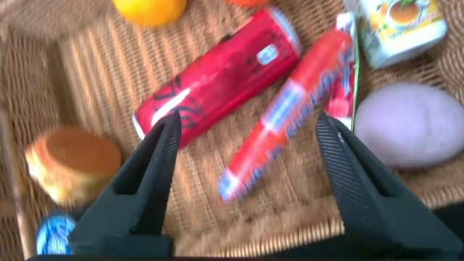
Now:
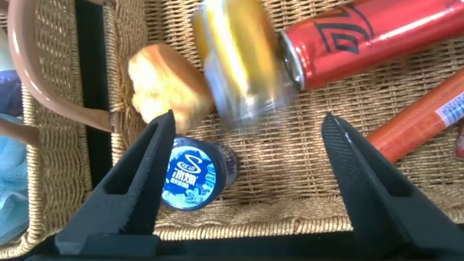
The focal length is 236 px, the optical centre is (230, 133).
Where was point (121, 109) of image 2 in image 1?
[24, 191]
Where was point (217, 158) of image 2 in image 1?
hidden
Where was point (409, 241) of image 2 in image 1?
on the gripper
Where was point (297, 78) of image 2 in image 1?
hidden
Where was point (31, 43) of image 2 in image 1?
out of view
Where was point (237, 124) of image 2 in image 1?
hidden
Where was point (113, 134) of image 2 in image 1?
[18, 216]
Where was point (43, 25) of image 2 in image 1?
out of view
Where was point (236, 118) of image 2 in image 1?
hidden
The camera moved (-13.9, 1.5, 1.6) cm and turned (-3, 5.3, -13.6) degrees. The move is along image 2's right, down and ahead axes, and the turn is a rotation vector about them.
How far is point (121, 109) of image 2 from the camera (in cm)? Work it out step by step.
In image 1: (24, 191)
Lens distortion: small
Without the rotation = (24, 191) rotated by (3, -5.3, 13.6) degrees = (-24, 126)
Shift in x = -24 − 121 = -145 px
Pixels from centre = -24 − 230 = -254 px
Depth = (focal length × move right − pixels from centre × move ahead) ÷ shift = (236 × (-13.9) − (-254) × 1.6) ÷ (-145) = (-3280.4 − (-406.4)) ÷ (-145) = -2874 ÷ (-145) = 19.8 cm
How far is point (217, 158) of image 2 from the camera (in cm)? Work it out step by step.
In image 1: hidden, so can't triangulate
Estimated depth ≈ 16.1 cm
